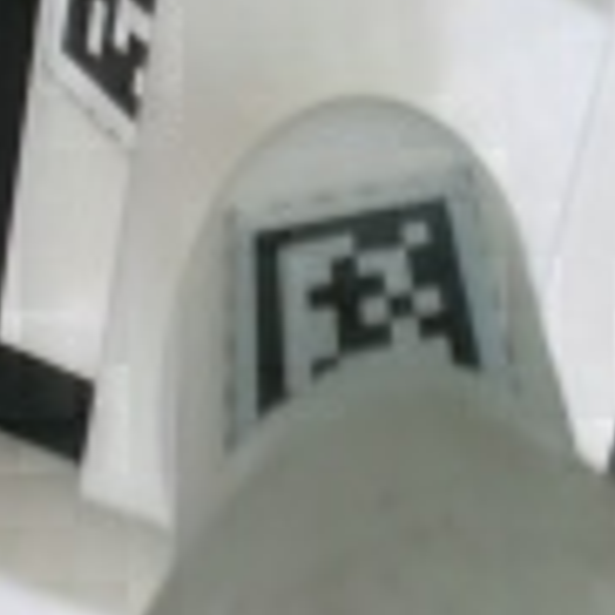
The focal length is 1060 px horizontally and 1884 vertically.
- 360 millimetres: is pixel (604, 199) farther than that from the camera?
- No
- Could you figure out which of pixel (43, 239) and pixel (489, 30) is farther away?
- Pixel (43, 239)
- Is pixel (10, 341) nearer to the camera than pixel (456, 10), or the other way round?
- Pixel (456, 10)
- Tell me the distance between the camera and pixel (125, 456). No need to be exact. Don't use digits.
- One hundred forty-one millimetres
- Is the camera more than 260 millimetres away from pixel (489, 23)?
- No
